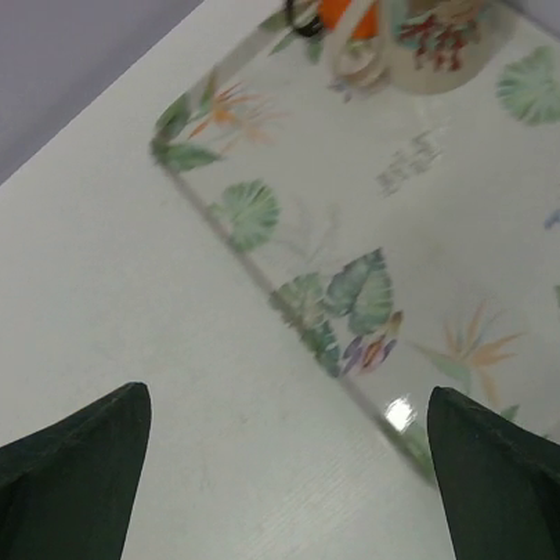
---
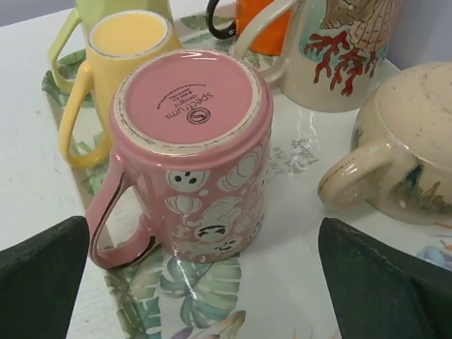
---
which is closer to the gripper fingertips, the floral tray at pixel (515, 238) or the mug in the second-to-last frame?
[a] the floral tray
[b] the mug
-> a
